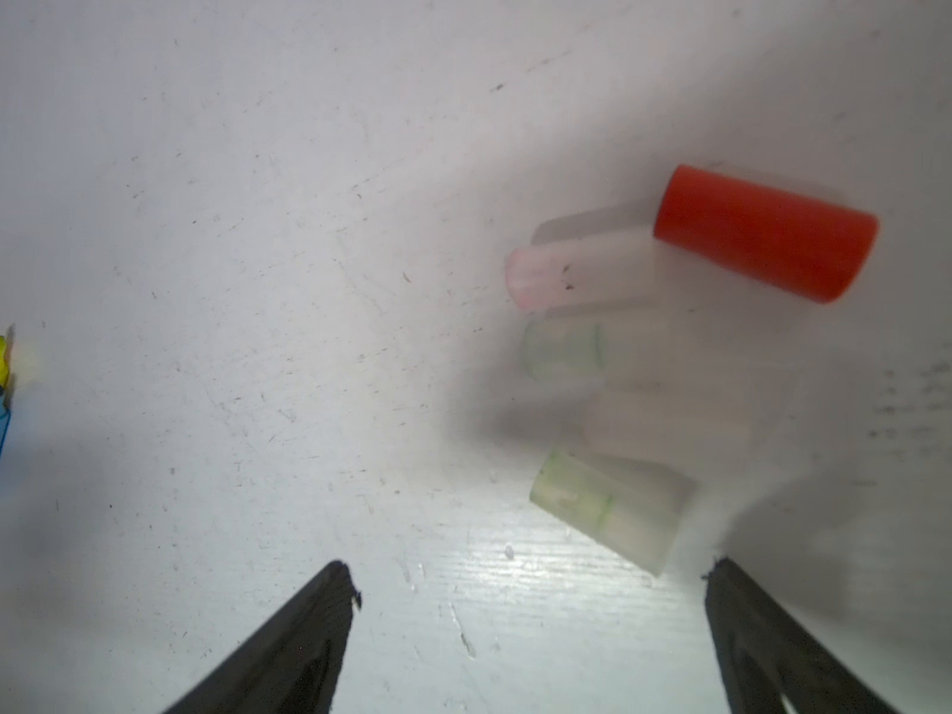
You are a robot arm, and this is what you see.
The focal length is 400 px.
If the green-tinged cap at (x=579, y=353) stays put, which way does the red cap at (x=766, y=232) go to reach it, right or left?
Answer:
Left
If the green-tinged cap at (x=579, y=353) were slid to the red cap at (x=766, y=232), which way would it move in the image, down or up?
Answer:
Up
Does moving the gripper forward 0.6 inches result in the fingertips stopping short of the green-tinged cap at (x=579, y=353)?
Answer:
Yes
